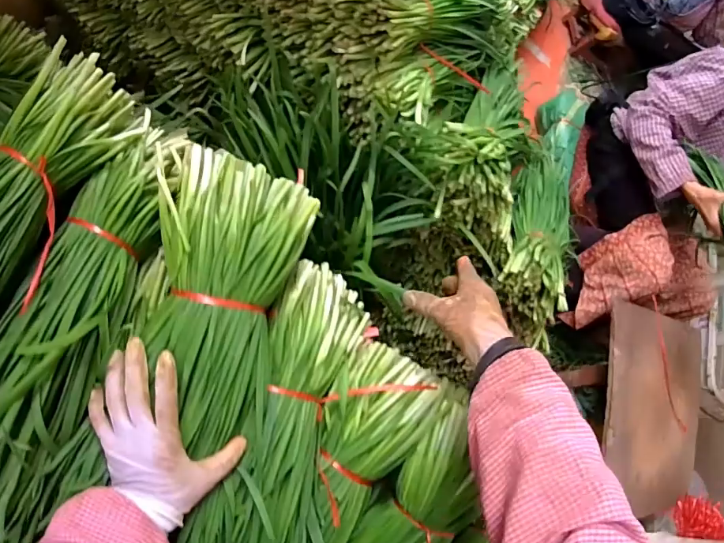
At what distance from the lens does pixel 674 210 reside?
1.101 metres

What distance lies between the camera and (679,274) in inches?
41.52

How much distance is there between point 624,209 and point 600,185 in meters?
0.105

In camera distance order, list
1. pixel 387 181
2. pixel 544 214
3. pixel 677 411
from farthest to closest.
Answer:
pixel 677 411 > pixel 544 214 > pixel 387 181

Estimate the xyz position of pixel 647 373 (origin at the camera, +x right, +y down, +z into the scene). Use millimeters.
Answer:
(600, 214, 869)

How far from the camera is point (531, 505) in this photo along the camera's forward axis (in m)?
0.288

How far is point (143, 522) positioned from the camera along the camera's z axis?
1.030ft

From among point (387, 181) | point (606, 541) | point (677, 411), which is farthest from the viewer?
point (677, 411)

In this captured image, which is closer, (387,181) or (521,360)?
(521,360)

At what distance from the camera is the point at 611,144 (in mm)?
1126

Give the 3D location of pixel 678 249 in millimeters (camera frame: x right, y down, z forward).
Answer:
(837, -49, 1077)

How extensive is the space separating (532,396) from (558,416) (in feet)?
0.085

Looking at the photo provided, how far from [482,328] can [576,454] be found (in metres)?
0.144

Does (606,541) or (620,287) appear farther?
(620,287)

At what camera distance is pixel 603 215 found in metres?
1.128

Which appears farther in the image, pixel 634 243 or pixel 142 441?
pixel 634 243

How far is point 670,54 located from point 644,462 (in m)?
1.557

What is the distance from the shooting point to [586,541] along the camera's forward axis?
9.90 inches

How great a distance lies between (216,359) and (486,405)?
0.725ft

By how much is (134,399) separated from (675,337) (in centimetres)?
109.2

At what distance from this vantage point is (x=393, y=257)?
2.623 ft

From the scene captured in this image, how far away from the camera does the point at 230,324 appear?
0.389 m

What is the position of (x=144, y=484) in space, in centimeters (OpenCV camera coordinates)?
(-17.9, 18.3, 35.1)
